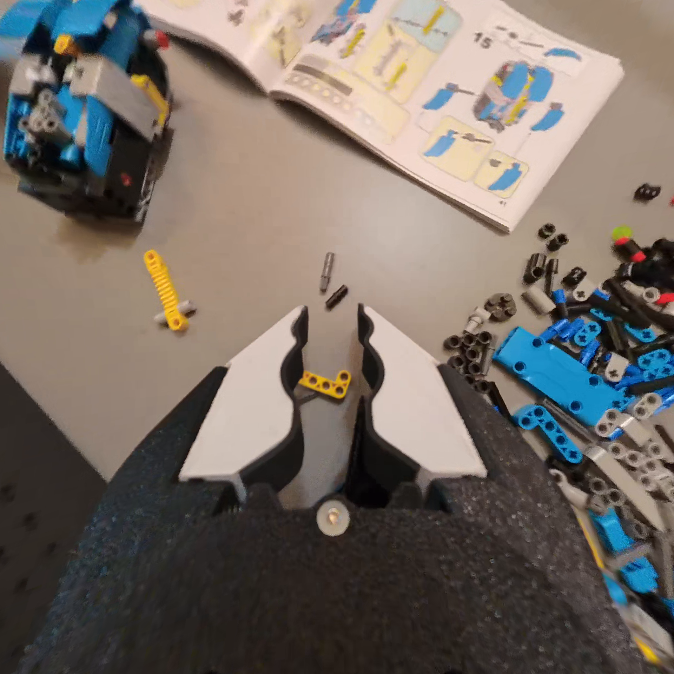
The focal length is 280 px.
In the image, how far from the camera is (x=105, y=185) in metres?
0.164

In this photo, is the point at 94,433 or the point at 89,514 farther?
the point at 94,433

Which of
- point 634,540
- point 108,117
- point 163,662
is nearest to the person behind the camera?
point 163,662

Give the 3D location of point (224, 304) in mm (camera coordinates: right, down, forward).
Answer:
(-72, -21, 180)

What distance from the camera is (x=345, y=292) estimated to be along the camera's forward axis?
17.1cm

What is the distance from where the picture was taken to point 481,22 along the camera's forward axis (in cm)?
18.2

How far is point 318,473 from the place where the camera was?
16.0 cm

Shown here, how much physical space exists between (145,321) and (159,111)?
0.449 ft

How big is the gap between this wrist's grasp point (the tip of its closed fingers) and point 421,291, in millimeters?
56

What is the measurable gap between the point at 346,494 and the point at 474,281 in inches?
5.59

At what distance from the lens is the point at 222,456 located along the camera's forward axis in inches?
2.60

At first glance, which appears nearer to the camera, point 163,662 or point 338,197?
point 163,662

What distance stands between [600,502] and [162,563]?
185mm

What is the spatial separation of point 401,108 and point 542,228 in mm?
114

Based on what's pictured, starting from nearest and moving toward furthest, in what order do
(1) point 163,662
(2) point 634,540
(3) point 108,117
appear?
(1) point 163,662 → (2) point 634,540 → (3) point 108,117

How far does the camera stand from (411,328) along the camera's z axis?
0.547 feet

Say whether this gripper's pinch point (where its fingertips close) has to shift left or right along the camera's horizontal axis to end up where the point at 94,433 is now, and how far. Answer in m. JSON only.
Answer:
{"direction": "left", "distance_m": 0.150}

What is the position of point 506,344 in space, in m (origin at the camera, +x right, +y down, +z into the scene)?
(0.092, 0.004, 0.154)

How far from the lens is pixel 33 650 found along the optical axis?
0.134ft

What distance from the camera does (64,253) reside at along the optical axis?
0.197m

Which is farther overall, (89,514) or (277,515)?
(89,514)

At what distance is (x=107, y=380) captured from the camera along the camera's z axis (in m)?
0.181

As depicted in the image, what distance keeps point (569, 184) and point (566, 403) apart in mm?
129

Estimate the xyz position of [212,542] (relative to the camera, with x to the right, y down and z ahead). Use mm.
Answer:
(-21, 35, 48)

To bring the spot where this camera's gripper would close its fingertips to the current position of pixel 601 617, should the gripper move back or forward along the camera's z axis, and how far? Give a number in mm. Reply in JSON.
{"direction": "back", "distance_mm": 109}

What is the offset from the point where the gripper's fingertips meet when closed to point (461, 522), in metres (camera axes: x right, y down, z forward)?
(0.023, 0.048, -0.101)

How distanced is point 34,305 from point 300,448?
0.769 ft
